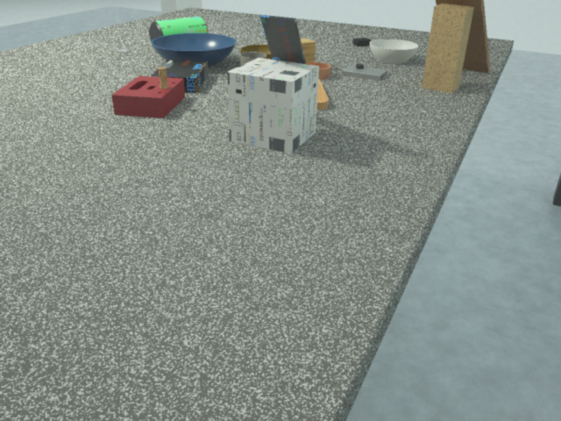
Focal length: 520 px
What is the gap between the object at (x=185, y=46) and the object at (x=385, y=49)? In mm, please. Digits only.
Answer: 292
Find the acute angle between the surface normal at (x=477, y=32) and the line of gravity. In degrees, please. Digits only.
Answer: 45
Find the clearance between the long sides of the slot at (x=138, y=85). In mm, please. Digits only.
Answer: 17
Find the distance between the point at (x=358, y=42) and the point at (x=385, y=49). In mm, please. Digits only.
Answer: 179
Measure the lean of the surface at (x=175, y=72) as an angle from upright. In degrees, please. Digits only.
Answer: 90
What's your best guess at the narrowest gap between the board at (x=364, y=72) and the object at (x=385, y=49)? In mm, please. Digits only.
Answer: 75
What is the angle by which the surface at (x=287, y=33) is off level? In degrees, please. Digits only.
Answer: 59
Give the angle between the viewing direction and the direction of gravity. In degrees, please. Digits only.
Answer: 60
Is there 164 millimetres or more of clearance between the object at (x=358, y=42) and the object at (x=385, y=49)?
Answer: No.
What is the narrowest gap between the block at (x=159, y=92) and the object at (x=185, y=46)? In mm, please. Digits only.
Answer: 141
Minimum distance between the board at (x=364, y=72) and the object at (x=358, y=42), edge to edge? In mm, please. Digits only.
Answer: 222
